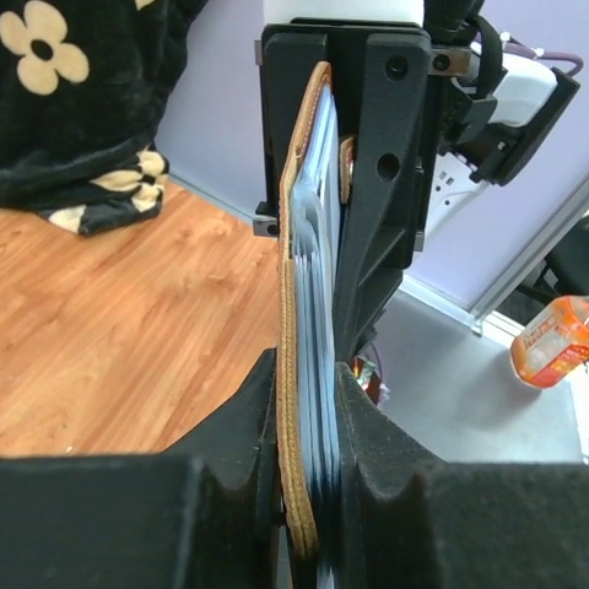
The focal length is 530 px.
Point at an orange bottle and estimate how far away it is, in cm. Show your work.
Location: (558, 340)
Edge pixels: (544, 309), (588, 356)
Apparent size = √((588 − 544)² + (356 − 309)²) = 64 px
Physical size ≈ 10.0 cm
Distance = focal length × physical size ÷ apparent size = 530 × 10.0 ÷ 64 = 82.8 cm
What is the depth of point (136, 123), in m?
0.751
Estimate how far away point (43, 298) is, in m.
0.632
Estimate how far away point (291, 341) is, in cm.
10.2
